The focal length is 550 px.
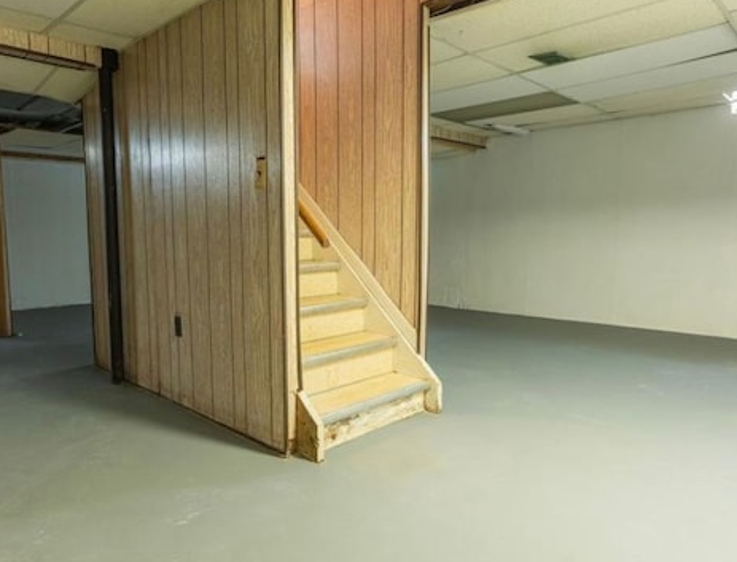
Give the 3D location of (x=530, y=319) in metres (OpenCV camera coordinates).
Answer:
(2.02, 0.49, 7.15)

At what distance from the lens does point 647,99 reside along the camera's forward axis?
5.64 meters

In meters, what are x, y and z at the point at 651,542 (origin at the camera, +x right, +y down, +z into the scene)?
(0.99, 0.92, 2.03)

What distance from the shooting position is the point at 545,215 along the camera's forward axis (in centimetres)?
727

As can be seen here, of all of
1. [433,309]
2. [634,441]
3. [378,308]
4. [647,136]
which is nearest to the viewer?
[634,441]

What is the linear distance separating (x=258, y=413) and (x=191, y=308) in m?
0.84

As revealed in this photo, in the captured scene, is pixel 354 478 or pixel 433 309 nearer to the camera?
pixel 354 478

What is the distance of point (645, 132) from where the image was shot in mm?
6418

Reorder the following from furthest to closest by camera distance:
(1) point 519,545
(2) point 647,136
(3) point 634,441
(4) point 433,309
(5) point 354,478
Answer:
(4) point 433,309, (2) point 647,136, (3) point 634,441, (5) point 354,478, (1) point 519,545

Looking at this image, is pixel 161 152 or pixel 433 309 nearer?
pixel 161 152

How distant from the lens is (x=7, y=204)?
7461 millimetres

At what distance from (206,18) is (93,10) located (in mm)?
631

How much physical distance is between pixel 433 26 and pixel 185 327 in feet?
8.11

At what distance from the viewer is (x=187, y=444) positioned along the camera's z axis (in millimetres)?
2767

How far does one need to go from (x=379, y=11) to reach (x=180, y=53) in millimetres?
1279

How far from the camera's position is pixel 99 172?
4075 millimetres

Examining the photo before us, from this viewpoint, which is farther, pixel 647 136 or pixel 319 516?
pixel 647 136

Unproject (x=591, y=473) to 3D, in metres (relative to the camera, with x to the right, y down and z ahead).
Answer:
(1.00, 0.88, 2.59)

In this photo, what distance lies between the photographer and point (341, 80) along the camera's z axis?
3810 mm

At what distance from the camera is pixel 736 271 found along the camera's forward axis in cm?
591

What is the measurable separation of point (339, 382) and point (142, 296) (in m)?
1.59

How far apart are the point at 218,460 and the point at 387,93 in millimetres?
2418

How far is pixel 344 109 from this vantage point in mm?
3781
